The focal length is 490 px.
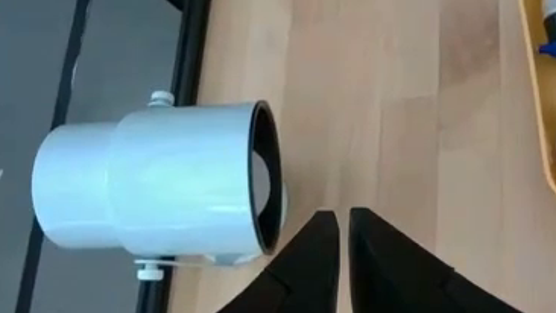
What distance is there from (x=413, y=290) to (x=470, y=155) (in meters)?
0.330

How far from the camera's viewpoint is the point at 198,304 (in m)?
0.444

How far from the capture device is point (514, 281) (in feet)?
1.105

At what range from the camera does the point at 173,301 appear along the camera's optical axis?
0.456 meters

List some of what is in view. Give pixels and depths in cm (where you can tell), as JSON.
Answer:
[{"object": "orange-yellow tray", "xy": [533, 43]}, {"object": "big white cylinder", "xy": [157, 187], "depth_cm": 30.6}]

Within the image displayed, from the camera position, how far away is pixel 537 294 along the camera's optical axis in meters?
0.329

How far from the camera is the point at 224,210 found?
0.301 metres

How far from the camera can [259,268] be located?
42.6 cm

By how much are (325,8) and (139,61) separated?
54.64 inches

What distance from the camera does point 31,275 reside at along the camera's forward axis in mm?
1688

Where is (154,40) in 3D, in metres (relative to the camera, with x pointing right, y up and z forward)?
(-0.429, 0.405, 1.726)

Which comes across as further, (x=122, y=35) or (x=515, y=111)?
(x=122, y=35)

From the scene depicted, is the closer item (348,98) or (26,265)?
(348,98)

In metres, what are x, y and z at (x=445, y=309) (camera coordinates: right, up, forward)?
(0.021, -0.019, 0.062)

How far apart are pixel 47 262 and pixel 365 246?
1.798 metres

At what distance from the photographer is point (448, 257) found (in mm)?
360

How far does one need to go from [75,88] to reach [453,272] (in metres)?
1.943

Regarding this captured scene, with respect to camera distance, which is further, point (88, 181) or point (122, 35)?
point (122, 35)
